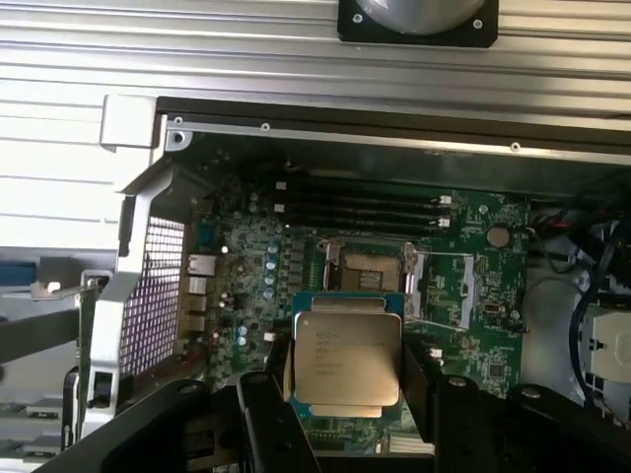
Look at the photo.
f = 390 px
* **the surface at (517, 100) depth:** 38.6 cm
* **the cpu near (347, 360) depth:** 13.8 cm
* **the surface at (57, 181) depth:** 40.1 cm
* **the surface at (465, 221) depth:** 36.0 cm
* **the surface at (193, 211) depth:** 33.8 cm
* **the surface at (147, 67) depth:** 40.7 cm
